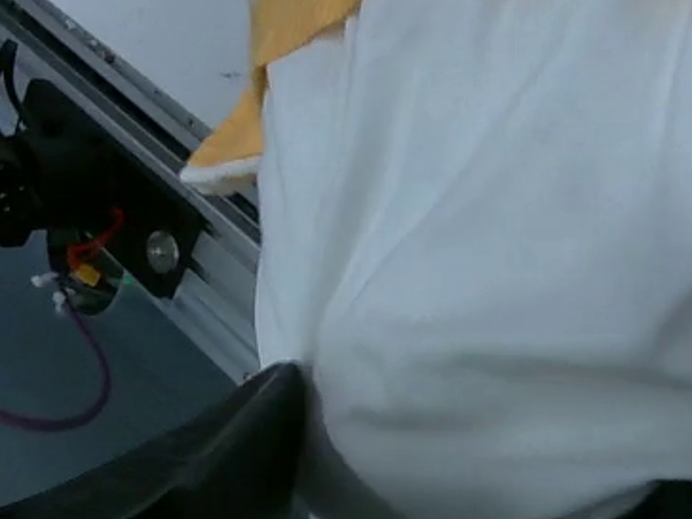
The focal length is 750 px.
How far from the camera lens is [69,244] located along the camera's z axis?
0.561 meters

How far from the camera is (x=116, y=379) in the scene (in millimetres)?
567

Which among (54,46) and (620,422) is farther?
(54,46)

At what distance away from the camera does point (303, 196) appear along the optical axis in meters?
0.131

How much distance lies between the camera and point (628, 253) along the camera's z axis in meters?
0.088

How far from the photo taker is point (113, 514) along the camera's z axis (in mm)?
75

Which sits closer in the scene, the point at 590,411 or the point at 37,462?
the point at 590,411

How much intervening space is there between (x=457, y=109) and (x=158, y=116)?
455mm

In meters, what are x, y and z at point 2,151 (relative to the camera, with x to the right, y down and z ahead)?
(-0.199, -0.063, 0.455)

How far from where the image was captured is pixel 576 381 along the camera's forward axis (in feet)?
0.306

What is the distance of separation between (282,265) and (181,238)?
15.07 inches

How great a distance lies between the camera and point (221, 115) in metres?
0.476

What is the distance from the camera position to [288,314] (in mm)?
133

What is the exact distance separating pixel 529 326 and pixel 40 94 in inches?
21.67

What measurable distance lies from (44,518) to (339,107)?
0.076m

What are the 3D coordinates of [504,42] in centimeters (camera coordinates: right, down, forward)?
(2.2, -3.0, 10.1)

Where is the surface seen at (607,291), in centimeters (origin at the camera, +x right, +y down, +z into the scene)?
(3.2, 0.4, 8.9)

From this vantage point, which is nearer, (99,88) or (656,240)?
(656,240)

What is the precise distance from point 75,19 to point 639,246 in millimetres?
559

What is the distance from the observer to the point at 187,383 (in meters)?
0.524

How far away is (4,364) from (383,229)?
1.983ft
